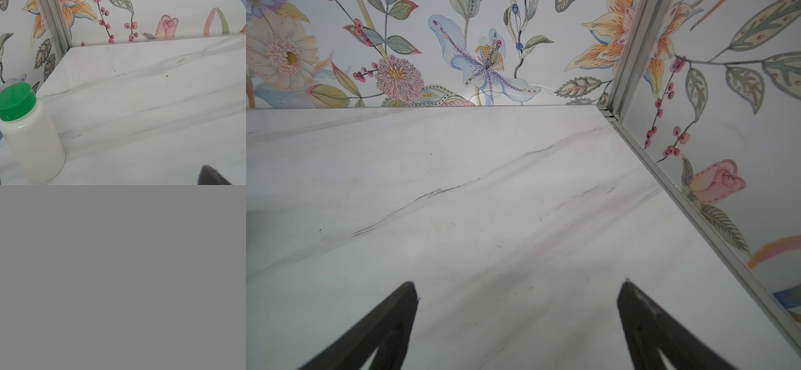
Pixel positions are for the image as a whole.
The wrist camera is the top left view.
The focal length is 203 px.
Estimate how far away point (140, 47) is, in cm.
45.1
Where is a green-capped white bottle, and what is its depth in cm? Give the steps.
Position in the image: (29, 138)
Edges: (6, 87), (52, 178)
Size in pixels = √((52 − 6)² + (178 − 87)²) = 102 px
Real size ≈ 11.3 cm
Depth = focal length × real size ÷ size in pixels = 203 × 11.3 ÷ 102 = 22.5 cm
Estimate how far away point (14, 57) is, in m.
0.426
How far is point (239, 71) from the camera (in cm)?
31.7
